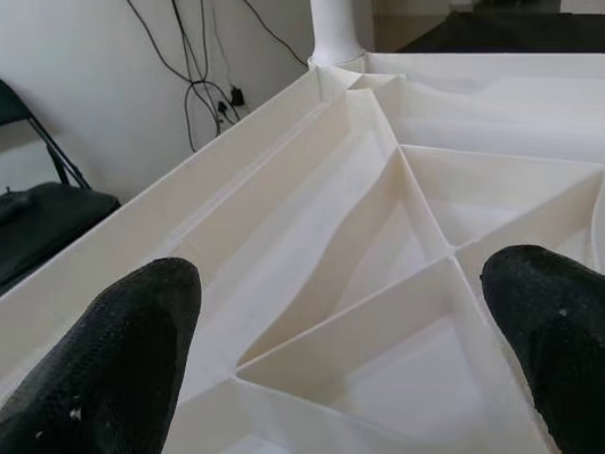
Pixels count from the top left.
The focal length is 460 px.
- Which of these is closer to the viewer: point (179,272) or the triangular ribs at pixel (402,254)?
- Point (179,272).
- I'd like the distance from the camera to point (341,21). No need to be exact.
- 39 cm.
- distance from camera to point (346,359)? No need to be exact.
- 15 cm.
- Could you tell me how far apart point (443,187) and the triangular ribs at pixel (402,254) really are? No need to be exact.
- 4 cm.
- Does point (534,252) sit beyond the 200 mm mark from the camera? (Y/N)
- N.
